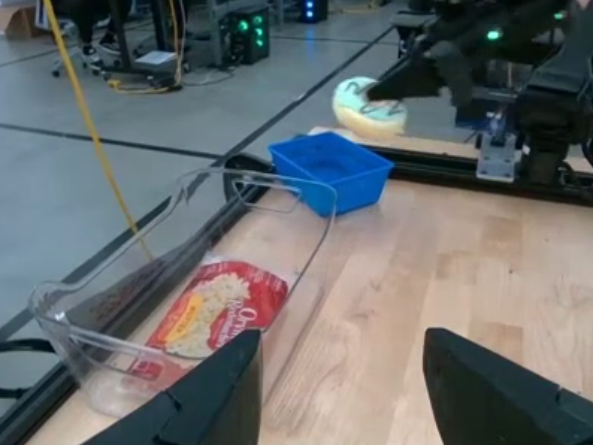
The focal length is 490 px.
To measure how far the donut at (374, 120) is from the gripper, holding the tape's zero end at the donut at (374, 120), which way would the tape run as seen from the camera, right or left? left
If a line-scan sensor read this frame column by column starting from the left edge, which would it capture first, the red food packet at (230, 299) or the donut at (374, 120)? the red food packet
